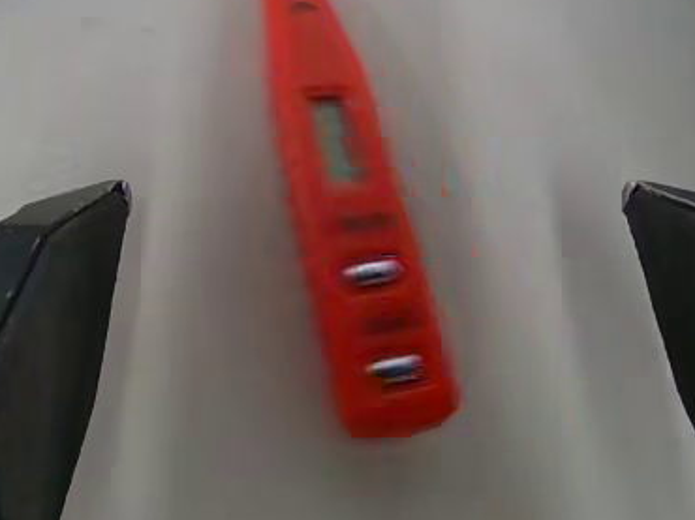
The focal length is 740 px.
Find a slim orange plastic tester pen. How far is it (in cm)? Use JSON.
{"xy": [340, 252], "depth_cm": 11.1}
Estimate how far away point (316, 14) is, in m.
0.137
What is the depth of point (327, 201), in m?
0.115
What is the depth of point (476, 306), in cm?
12.0
